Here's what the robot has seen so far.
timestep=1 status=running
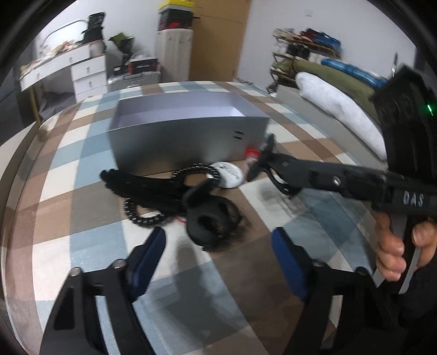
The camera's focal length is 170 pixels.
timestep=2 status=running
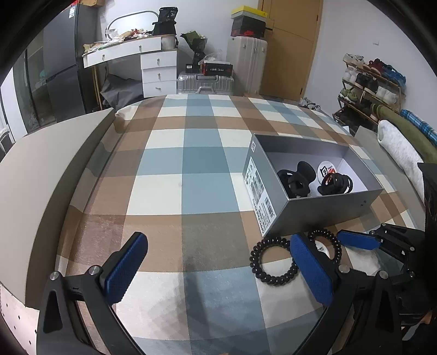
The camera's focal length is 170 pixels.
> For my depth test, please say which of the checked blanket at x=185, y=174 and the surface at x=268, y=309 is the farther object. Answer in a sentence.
The checked blanket at x=185, y=174 is further.
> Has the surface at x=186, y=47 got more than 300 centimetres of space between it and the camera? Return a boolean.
false
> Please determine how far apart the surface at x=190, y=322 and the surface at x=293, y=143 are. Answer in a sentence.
I'd say 22.9 centimetres.
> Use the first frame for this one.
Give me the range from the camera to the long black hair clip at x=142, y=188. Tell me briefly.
About 14.7 centimetres from the camera.
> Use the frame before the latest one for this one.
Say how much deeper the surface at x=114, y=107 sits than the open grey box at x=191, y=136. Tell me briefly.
Estimated 14.4 centimetres.
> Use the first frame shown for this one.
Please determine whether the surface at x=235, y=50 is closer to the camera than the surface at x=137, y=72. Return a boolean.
false
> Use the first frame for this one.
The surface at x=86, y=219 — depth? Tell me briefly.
Approximately 12.8 centimetres.
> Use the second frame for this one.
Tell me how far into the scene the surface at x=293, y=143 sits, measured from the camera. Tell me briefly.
20.2 centimetres.
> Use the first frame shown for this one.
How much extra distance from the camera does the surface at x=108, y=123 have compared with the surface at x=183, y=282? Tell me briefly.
Approximately 14.3 centimetres.
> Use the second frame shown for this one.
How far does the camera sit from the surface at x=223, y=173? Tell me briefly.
Maybe 22.7 centimetres.
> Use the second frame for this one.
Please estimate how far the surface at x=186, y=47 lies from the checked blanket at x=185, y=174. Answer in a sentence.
My estimate is 191.0 centimetres.
